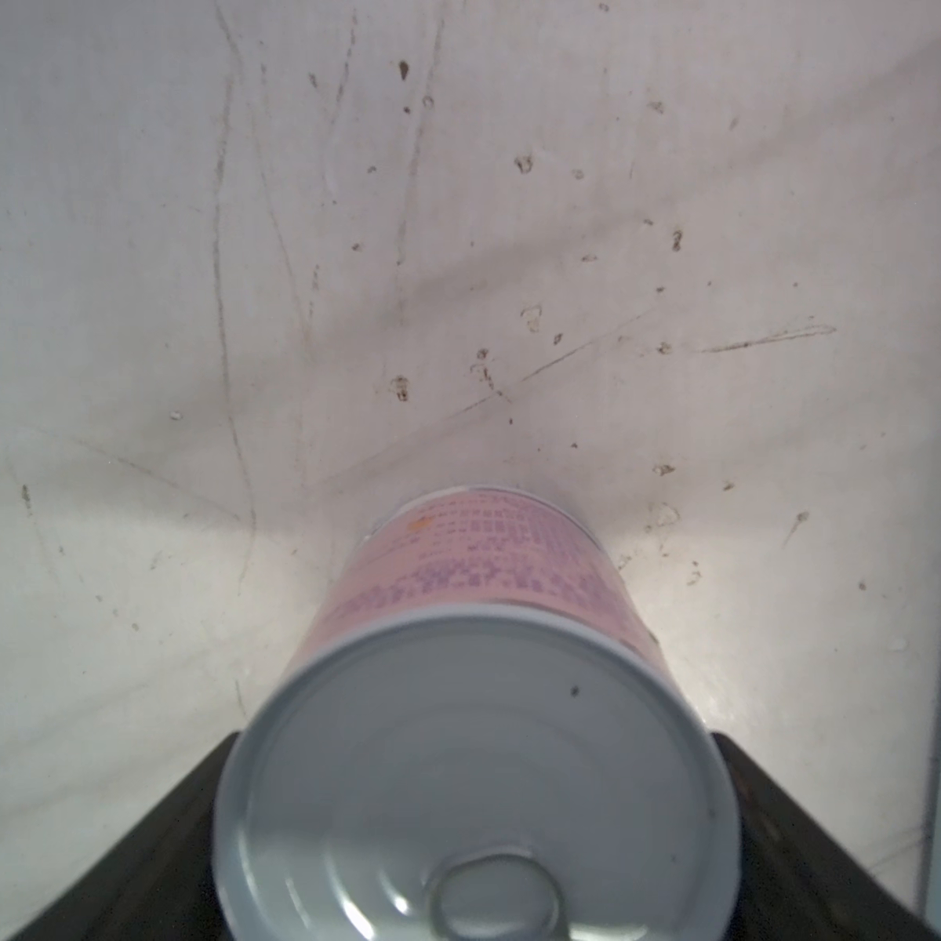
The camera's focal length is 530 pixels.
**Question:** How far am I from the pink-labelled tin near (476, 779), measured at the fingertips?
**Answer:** 2.3 cm

